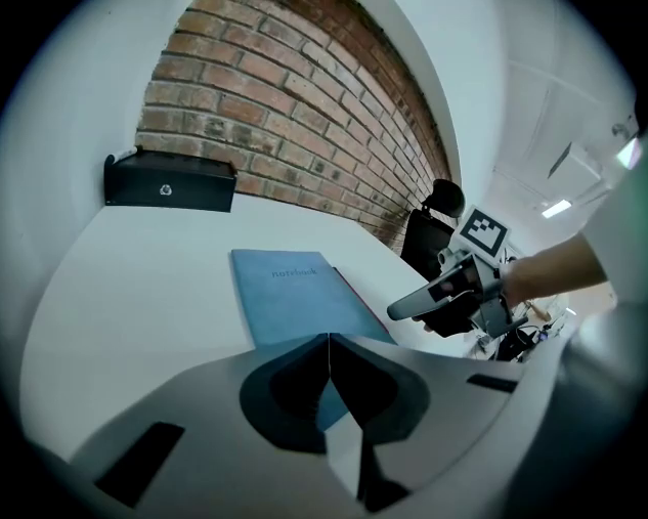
[request] distance camera point (189,336)
[reply] I'd estimate 9.6cm.
[request] point (304,234) or point (399,136) nearer to camera
[reply] Point (304,234) sits closer.
[request] Say how far point (399,136) is from point (370,303).
[reply] Somewhere around 74.9cm.
